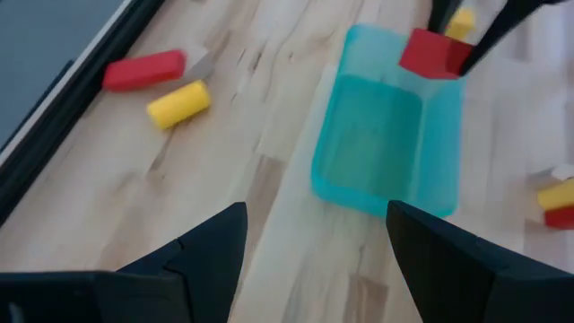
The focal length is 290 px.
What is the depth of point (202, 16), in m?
0.376
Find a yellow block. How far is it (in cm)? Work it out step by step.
Location: (554, 196)
Edges: (554, 185), (560, 207)
Size in pixels = √((560 − 554)² + (207 − 185)²) = 23 px
Actual size ≈ 2.3 cm
Distance from the camera = focal length × actual size / size in pixels = 290 × 2.3 / 23 = 29.0 cm
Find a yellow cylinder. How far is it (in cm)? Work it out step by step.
Location: (188, 100)
Edges: (151, 119), (207, 91)
Size in pixels = √((207 − 151)² + (119 − 91)²) = 63 px
Actual size ≈ 6.3 cm
Distance from the camera = focal length × actual size / size in pixels = 290 × 6.3 / 63 = 29.0 cm
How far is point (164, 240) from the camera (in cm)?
27.2
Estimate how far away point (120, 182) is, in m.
0.288
